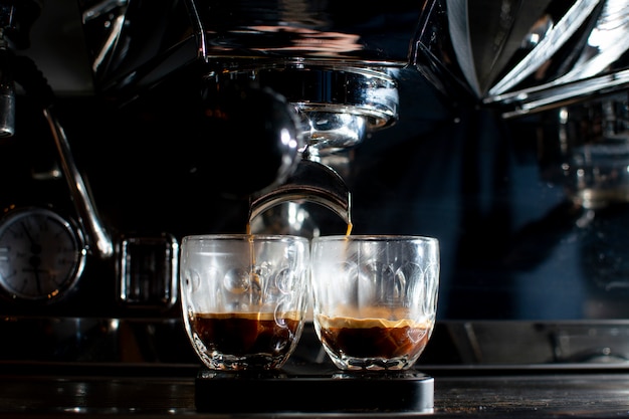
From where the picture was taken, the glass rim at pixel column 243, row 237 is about 526 millimetres away.
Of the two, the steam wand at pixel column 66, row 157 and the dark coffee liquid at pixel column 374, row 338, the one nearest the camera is the dark coffee liquid.
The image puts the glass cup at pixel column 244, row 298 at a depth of 523 millimetres.
